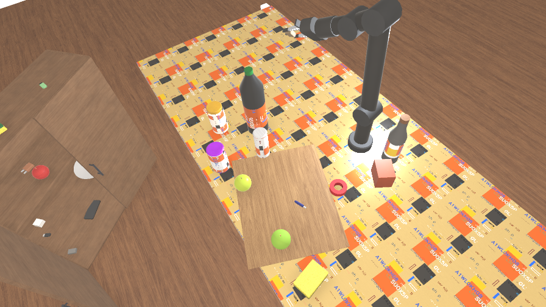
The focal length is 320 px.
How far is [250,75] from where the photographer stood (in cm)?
110.9

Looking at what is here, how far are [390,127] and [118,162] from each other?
5.428ft

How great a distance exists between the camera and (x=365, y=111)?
107.1 cm

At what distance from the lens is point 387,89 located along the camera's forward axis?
2.706 metres

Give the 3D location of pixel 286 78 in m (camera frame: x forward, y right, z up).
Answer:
(1.515, 0.065, 0.353)

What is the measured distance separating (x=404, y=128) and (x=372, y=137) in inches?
7.58

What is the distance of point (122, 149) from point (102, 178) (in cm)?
22.2

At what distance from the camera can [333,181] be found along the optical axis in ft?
3.804

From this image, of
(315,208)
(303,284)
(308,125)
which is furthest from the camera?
(308,125)

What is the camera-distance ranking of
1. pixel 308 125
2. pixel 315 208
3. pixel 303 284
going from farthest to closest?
pixel 308 125, pixel 315 208, pixel 303 284

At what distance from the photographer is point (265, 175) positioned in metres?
1.215

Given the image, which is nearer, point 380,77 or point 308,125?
point 380,77

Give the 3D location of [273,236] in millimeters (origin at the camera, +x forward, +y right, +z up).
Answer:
(1022, 3, -265)

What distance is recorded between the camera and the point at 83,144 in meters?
1.754

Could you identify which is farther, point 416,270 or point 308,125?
point 308,125

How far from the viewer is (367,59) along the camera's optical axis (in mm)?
939

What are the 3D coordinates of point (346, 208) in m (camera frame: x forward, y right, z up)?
(1.118, 0.256, -0.190)

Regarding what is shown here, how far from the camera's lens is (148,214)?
2197 millimetres

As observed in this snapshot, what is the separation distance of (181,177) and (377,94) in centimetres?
170.0

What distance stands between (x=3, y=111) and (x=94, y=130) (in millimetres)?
406

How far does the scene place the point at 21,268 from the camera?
1219 mm

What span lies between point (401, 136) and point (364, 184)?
215 millimetres
